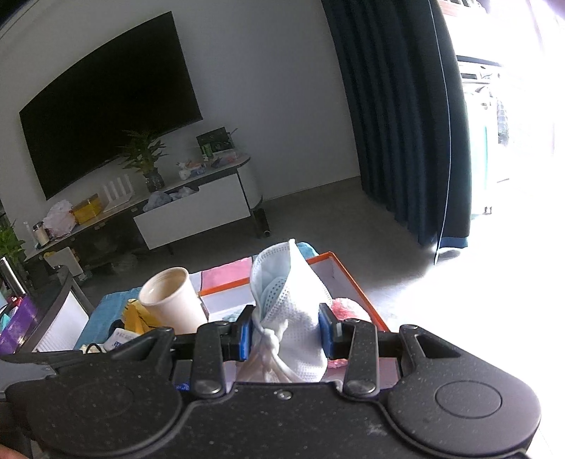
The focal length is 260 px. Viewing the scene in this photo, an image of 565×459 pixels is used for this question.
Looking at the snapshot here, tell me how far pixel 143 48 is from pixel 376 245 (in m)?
1.521

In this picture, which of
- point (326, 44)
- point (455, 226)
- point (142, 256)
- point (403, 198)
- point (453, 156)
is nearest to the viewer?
point (453, 156)

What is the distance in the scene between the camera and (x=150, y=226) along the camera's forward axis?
1.087m

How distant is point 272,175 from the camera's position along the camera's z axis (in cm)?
148.3

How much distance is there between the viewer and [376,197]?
4.203 ft

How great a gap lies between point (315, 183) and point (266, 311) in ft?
4.940

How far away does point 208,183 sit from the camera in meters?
1.053

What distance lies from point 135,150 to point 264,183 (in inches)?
29.63

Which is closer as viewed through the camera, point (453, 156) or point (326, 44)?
point (453, 156)

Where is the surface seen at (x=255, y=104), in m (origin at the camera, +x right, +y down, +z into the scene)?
(-0.155, -0.772, 1.251)

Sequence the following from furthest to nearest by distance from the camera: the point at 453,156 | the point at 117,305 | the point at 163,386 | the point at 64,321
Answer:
the point at 453,156, the point at 64,321, the point at 117,305, the point at 163,386

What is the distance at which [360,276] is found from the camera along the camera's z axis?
89.6cm

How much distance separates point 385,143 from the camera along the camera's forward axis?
39.21 inches

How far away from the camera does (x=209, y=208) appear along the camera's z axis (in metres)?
1.100

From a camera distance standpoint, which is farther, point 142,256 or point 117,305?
point 142,256

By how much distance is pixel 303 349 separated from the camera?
11.0cm

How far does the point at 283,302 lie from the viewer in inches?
4.29

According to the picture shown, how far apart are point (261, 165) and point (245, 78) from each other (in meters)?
0.505

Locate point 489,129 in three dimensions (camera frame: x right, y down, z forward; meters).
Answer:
(0.789, -0.462, 0.709)

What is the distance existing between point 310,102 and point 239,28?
1.933ft

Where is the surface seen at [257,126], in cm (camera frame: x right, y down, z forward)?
(-14.6, -66.4, 131.7)

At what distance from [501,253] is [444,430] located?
1064 mm

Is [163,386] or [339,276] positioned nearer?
[163,386]
